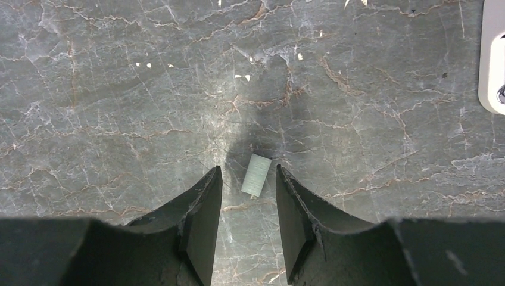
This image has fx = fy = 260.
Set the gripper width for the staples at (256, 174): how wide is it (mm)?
About 13 millimetres across.
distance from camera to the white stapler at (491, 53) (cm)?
Approximately 12.2 centimetres.
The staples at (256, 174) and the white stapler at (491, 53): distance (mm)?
I'd say 132 millimetres.
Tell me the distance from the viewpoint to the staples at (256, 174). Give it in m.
The staples at (256, 174) sits about 0.156 metres away.
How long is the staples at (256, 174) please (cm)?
around 2.5 centimetres
